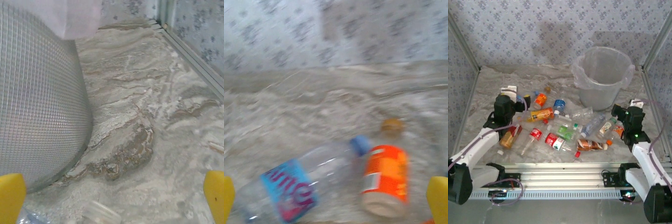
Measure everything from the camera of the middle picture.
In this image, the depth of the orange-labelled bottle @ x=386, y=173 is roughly 25cm.
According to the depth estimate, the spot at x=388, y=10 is 44cm from the camera.
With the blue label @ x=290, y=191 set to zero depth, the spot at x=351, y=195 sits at 7cm.
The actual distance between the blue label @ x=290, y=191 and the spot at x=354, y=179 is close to 12cm.
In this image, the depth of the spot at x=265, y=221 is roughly 20cm.
